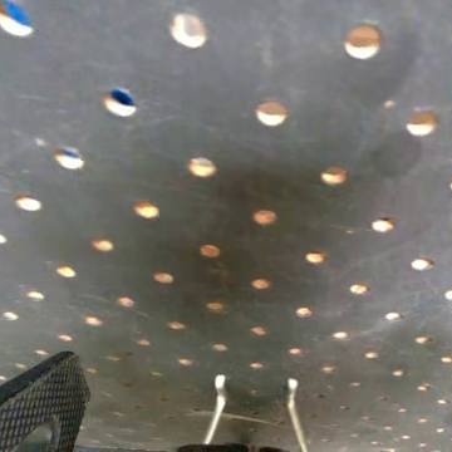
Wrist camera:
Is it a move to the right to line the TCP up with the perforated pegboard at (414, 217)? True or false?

True

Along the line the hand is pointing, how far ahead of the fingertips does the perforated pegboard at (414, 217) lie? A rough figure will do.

1 cm

